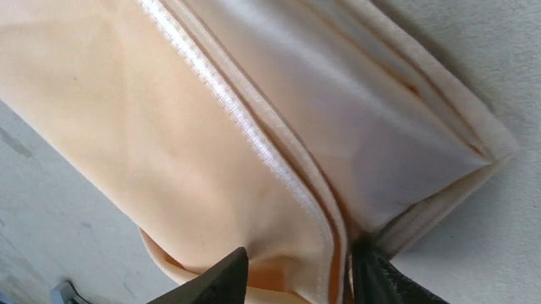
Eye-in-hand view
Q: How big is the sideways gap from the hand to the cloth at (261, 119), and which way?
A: The left/right displacement of the cloth at (261, 119) relative to the tool tip is 1.2 cm left.
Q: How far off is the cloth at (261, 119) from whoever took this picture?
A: The camera sees the cloth at (261, 119) at a depth of 11.4 cm.
